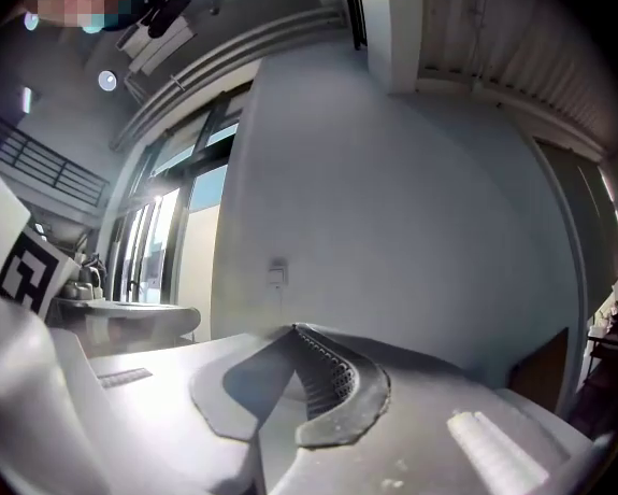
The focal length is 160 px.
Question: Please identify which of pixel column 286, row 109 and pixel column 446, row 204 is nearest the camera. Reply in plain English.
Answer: The closer one is pixel column 446, row 204.

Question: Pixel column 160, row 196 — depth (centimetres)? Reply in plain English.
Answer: It's 164.5 centimetres away.

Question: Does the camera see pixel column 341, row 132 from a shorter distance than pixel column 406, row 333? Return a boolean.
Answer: false

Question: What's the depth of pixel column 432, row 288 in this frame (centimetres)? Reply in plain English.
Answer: Looks like 54.0 centimetres.

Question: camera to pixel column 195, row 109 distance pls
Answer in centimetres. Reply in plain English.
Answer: Somewhere near 213.1 centimetres.

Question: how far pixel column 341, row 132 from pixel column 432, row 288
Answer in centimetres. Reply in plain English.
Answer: Best guess: 90.3 centimetres.

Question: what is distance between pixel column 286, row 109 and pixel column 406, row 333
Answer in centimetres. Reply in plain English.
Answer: Estimated: 152.6 centimetres.

